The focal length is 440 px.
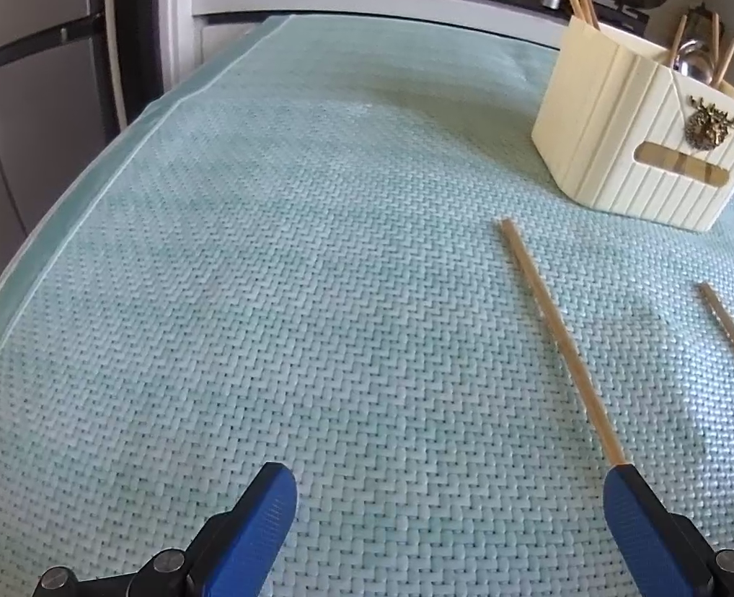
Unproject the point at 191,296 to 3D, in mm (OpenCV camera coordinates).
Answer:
(-89, -3, 214)

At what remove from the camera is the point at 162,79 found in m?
0.69

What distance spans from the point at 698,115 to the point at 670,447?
0.726ft

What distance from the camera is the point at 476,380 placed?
7.42 inches

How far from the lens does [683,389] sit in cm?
18.6

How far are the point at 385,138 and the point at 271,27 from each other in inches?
16.79

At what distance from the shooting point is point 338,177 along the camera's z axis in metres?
0.29

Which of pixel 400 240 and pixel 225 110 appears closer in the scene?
pixel 400 240

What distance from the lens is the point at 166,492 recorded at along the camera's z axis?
0.15m

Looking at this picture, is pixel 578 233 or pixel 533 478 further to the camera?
pixel 578 233

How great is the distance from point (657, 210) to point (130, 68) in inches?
33.94

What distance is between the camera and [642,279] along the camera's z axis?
0.804 feet

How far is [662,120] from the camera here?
23.2 cm

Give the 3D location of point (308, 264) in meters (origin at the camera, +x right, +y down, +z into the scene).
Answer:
(-0.031, -0.018, 0.233)

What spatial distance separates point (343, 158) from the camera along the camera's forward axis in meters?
0.31

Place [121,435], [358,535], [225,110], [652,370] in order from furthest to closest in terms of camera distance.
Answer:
1. [225,110]
2. [652,370]
3. [121,435]
4. [358,535]

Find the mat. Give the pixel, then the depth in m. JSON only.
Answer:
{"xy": [306, 269], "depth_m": 0.231}

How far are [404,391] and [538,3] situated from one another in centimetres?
89.1
